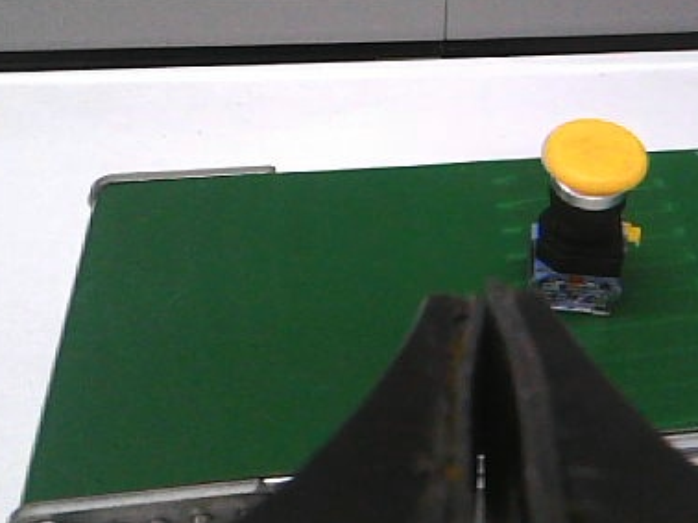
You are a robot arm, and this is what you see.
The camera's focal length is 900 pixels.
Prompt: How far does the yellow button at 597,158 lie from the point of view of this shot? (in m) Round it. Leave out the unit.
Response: 0.33

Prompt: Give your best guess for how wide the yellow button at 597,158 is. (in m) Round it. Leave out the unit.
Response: 0.04

